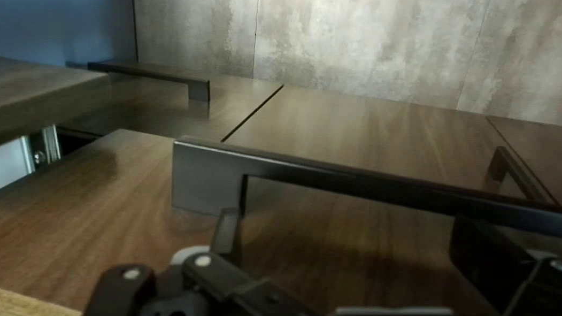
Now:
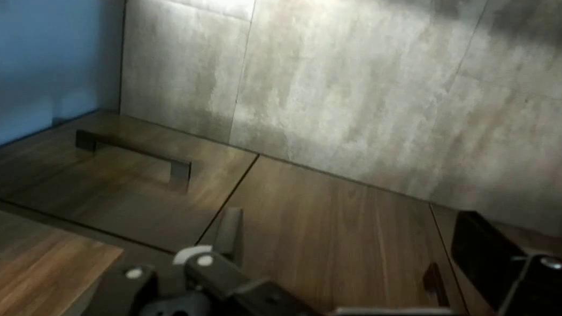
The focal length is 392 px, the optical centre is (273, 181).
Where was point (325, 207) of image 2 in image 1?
[363, 119]
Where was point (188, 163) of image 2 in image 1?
[206, 81]
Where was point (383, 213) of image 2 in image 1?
[430, 123]
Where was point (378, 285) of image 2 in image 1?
[434, 177]
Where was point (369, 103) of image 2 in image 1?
[403, 12]
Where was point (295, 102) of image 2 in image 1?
[319, 25]
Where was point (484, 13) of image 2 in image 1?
out of view
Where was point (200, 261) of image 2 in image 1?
on the gripper
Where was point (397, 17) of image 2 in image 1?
out of view
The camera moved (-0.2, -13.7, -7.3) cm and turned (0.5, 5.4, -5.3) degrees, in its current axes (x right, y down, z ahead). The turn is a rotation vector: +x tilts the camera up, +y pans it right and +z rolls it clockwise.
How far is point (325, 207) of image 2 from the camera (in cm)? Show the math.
In image 1: (363, 119)
Lens distortion: small
Corrected for the turn = (363, 119) rotated by (-0.5, -5.4, 5.3) degrees = (330, 130)
Parallax in y = 130 - 207 = -77 px
Pixels from centre = 130 - 181 = -51 px
Depth = (focal length * move down - pixels from centre * move ahead) / parallax = (392 * (-13.7) - (-51) * (-7.3)) / (-77) = (-5370.4 - 372.3) / (-77) = -5742.7 / (-77) = 74.6 cm
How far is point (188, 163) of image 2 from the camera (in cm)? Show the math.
In image 1: (206, 81)
Lens distortion: small
Corrected for the turn = (206, 81) rotated by (-0.5, -5.4, 5.3) degrees = (177, 75)
Parallax in y = 75 - 163 = -88 px
Pixels from centre = 75 - 181 = -106 px
Depth = (focal length * move down - pixels from centre * move ahead) / parallax = (392 * (-13.7) - (-106) * (-7.3)) / (-88) = (-5370.4 - 773.8) / (-88) = -6144.2 / (-88) = 69.8 cm
